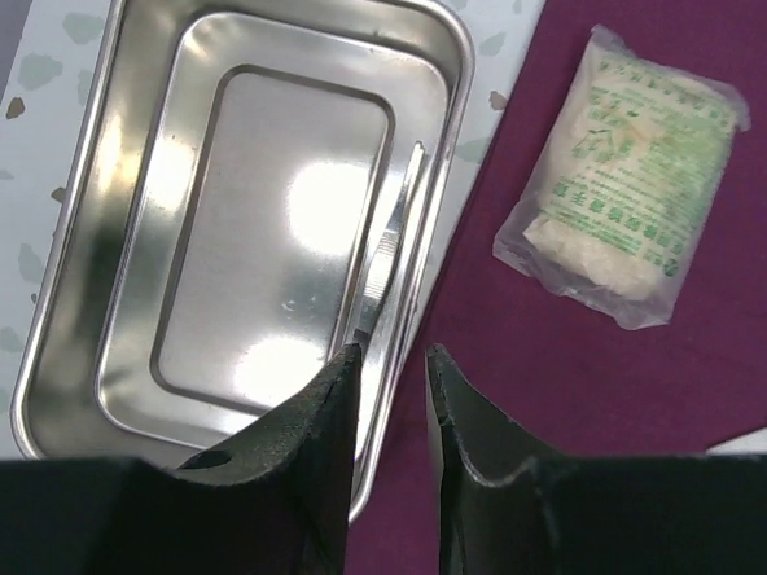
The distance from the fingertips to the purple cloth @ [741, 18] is 250 millimetres.
